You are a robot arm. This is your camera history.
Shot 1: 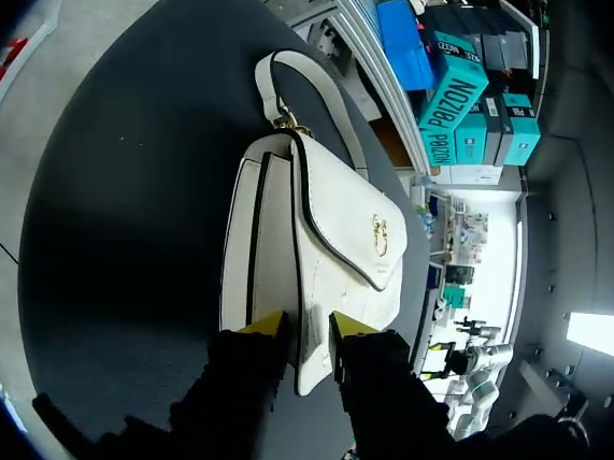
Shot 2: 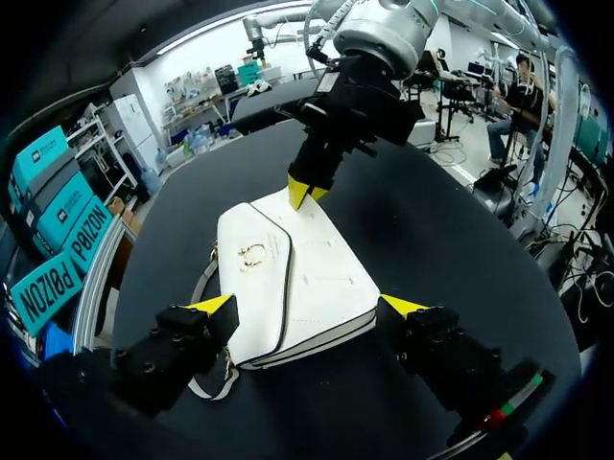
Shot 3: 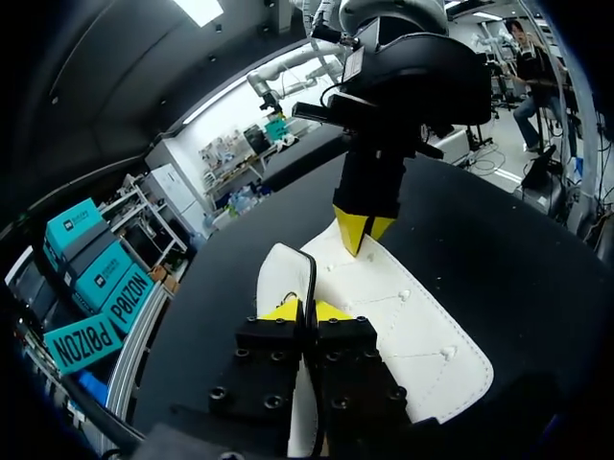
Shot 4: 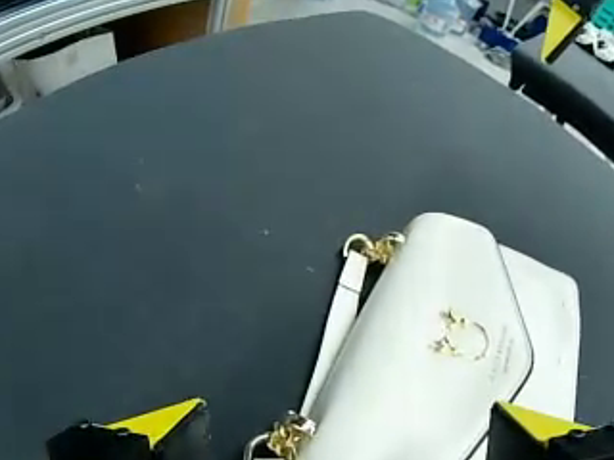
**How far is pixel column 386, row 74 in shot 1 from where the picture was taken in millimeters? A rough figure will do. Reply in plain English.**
It's about 518 millimeters away.

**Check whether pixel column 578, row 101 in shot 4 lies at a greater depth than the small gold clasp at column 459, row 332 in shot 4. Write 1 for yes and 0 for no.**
1

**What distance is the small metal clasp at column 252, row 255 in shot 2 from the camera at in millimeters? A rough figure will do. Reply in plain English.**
Around 202 millimeters.

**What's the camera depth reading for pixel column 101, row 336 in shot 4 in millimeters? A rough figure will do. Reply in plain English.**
Estimated at 217 millimeters.

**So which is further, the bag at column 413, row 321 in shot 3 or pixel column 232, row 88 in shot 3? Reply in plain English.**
Farther: pixel column 232, row 88 in shot 3

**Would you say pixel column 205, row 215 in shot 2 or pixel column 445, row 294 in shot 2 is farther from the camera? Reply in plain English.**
The farther one is pixel column 205, row 215 in shot 2.

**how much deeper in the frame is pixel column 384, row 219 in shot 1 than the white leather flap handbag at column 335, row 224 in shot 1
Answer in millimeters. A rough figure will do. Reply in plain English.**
Approximately 58 millimeters.

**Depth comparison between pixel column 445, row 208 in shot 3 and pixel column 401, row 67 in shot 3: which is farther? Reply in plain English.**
Pixel column 445, row 208 in shot 3 is the farther one.

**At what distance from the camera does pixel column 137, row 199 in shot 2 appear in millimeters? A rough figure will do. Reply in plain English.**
It's about 2705 millimeters away.

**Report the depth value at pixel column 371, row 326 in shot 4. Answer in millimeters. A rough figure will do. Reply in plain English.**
Approximately 206 millimeters.

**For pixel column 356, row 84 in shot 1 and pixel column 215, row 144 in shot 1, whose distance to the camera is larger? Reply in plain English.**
Pixel column 356, row 84 in shot 1.

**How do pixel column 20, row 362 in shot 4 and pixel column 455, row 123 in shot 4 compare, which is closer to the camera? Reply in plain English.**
Pixel column 20, row 362 in shot 4.

